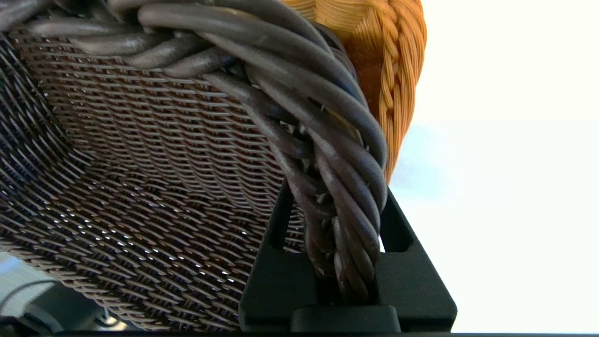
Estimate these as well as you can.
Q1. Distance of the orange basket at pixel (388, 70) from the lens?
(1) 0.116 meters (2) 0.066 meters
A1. (1) 0.116 meters

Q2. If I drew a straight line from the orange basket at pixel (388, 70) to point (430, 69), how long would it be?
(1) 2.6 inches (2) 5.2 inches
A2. (2) 5.2 inches

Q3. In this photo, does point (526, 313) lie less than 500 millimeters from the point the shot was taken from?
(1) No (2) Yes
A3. (2) Yes

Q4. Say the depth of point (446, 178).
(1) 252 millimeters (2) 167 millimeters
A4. (1) 252 millimeters

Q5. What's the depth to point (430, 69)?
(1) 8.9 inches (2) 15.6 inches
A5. (1) 8.9 inches

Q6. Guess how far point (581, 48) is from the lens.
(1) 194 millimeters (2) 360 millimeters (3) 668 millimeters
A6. (1) 194 millimeters

